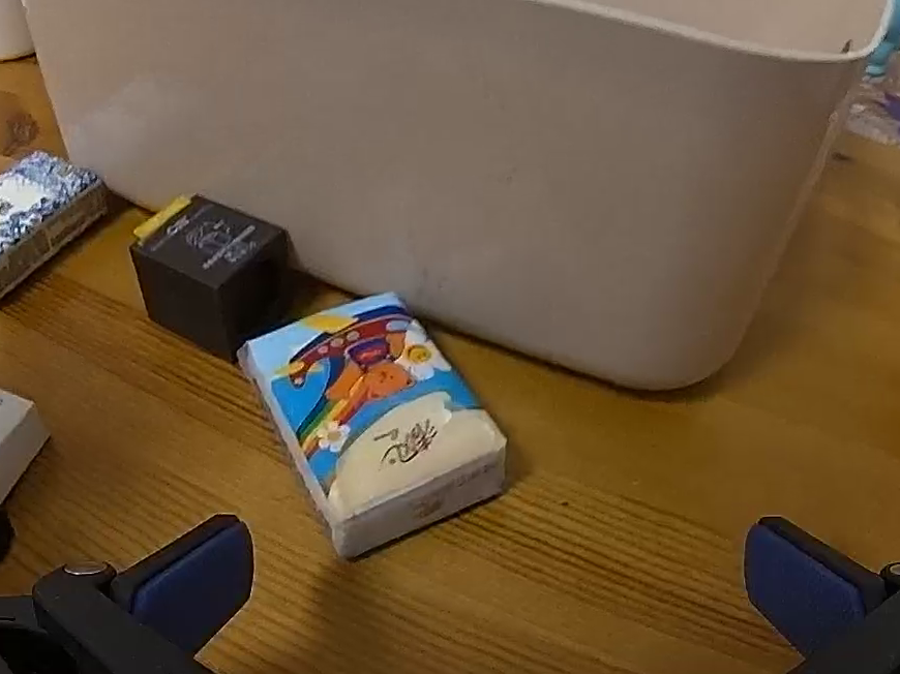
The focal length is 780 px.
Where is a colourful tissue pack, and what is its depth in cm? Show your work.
Pixel: (378, 419)
Endpoints: (292, 459), (460, 374)
Span in pixels = sqrt((460 - 292)^2 + (459 - 374)^2) = 188 px
Physical span ≈ 4.9 cm
Distance = focal length * physical span / span in pixels = 780 * 4.9 / 188 = 20.3 cm
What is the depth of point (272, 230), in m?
0.224
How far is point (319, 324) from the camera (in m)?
0.212
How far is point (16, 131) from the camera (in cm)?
31.6
